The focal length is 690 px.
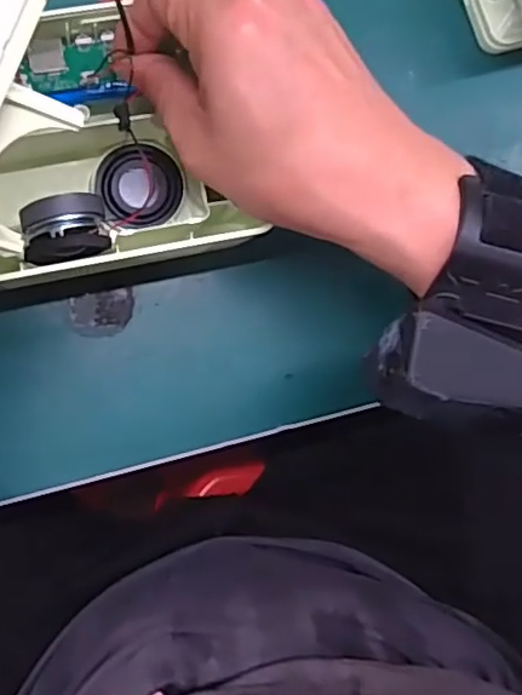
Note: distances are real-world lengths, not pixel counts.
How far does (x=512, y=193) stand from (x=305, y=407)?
13.1cm

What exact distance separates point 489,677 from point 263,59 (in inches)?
13.17

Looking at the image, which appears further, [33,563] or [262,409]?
[33,563]

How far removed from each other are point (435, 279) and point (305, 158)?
2.46 inches

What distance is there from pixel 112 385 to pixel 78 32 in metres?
0.155

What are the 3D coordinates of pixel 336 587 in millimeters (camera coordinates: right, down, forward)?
(35, 120, 391)

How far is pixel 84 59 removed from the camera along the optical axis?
275 mm

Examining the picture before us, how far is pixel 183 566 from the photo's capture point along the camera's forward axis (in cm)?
42.1

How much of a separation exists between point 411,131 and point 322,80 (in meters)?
0.044

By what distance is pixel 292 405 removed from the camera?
0.326 m

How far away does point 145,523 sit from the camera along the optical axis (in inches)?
19.47

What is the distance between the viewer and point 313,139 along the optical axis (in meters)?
0.222

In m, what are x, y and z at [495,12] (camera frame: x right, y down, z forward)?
(0.115, -0.167, 0.339)

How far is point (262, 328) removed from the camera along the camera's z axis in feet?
1.062

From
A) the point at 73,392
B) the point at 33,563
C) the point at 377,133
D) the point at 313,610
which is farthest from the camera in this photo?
the point at 33,563

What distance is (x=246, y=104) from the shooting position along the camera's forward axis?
218mm

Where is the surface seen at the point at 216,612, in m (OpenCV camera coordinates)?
(-0.025, 0.127, 0.368)

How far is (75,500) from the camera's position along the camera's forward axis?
491 millimetres

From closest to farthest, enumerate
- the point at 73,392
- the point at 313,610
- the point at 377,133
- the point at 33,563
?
the point at 377,133
the point at 73,392
the point at 313,610
the point at 33,563

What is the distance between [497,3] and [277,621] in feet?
1.053

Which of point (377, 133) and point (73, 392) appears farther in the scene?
point (73, 392)

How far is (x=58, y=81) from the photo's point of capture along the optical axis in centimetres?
27.1
